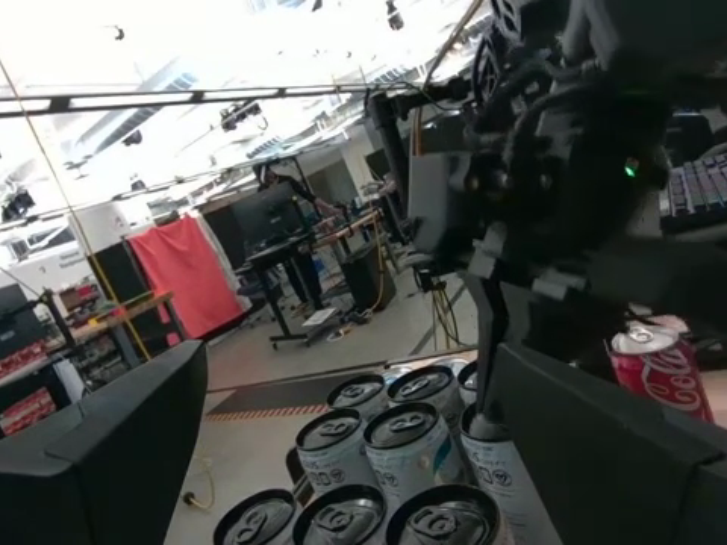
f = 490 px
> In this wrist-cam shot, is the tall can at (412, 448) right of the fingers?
Yes.
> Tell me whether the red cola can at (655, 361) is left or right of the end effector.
Right.
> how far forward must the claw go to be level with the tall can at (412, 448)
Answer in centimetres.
~15.4 centimetres.
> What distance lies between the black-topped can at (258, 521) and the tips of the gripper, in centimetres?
~22.4 centimetres.
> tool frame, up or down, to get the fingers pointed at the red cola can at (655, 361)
Down.
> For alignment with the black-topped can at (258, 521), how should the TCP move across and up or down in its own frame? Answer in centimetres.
4.0 centimetres to the left, 18.1 centimetres down.
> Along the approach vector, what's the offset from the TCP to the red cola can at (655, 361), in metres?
~0.281 metres.
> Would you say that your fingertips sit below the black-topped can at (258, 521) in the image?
No.
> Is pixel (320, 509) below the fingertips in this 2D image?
Yes.
